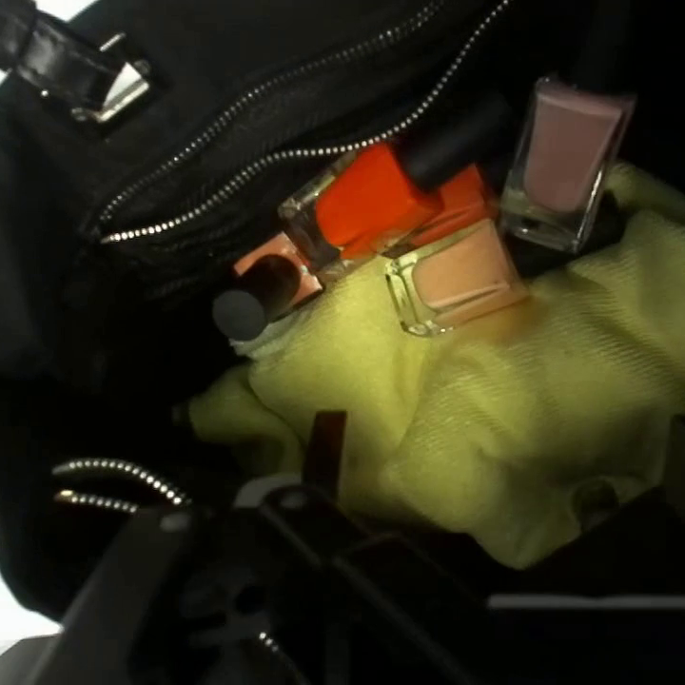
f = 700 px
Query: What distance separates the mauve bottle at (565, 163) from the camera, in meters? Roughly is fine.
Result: 0.19 m.
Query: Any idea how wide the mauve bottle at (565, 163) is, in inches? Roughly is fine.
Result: 1 in.
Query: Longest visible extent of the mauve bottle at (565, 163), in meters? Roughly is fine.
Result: 0.05 m.
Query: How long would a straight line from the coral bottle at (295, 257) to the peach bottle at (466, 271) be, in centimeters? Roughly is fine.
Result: 6 cm.
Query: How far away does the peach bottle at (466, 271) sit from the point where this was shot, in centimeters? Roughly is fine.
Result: 24 cm.
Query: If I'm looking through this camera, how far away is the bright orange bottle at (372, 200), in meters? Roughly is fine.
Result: 0.21 m.
